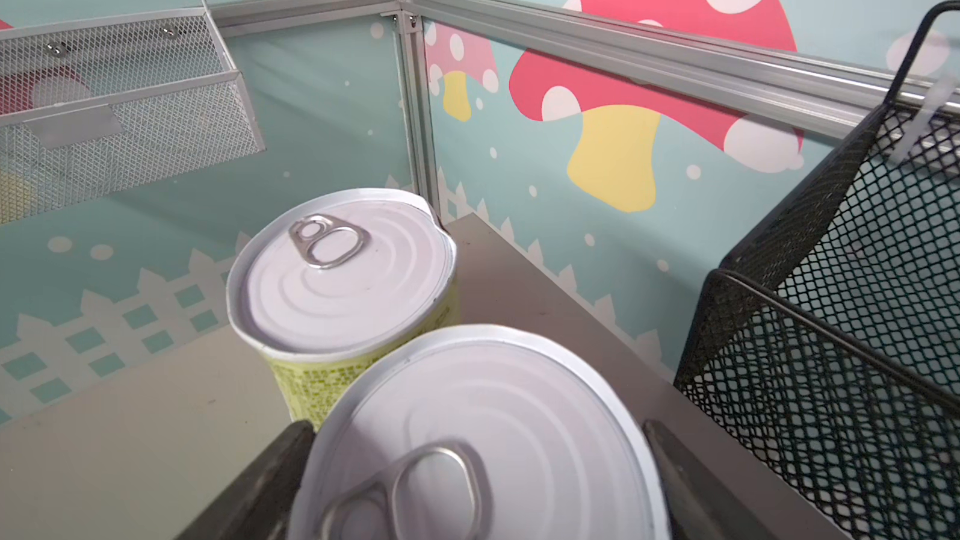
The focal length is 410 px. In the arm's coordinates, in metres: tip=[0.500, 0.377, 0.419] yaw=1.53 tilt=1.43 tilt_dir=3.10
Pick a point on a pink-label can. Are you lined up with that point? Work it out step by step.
Pink-label can: pixel (483, 468)
Where the gripper would land if lowered straight down: (472, 449)
Gap right in the image ≈ 0.002 m
Gap up in the image ≈ -0.006 m
Image right, in the arm's axes = (cos(yaw), sin(yaw)) = (cos(1.53), sin(1.53)) = (0.041, 0.999)
Image up, in the arm's axes = (-sin(yaw), cos(yaw)) = (-0.999, 0.041)
Move = gap right × image right + gap up × image up = 0.002 × (0.041, 0.999) + (-0.006) × (-0.999, 0.041) = (0.006, 0.002) m
Target = tip + move = (0.500, 0.377) + (0.006, 0.002) = (0.506, 0.379) m
Length of the move = √(0.006² + 0.002²) = 0.006 m
Lined up (within 0.02 m)? 0.006 < 0.02, so yes
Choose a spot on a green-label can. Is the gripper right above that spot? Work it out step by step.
Green-label can: pixel (340, 282)
Where the gripper would land if lowered straight down: (472, 449)
Gap right in the image ≈ -0.043 m
Gap up in the image ≈ 0.047 m
Image right, in the arm's axes = (cos(yaw), sin(yaw)) = (cos(1.53), sin(1.53)) = (0.041, 0.999)
Image up, in the arm's axes = (-sin(yaw), cos(yaw)) = (-0.999, 0.041)
Move = gap right × image right + gap up × image up = -0.043 × (0.041, 0.999) + 0.047 × (-0.999, 0.041) = (-0.049, -0.041) m
Target = tip + move = (0.500, 0.377) + (-0.049, -0.041) = (0.451, 0.336) m
Length of the move = √((-0.049)² + (-0.041)²) = 0.064 m
Lined up (within 0.02 m)? 0.064 ≥ 0.02, so no
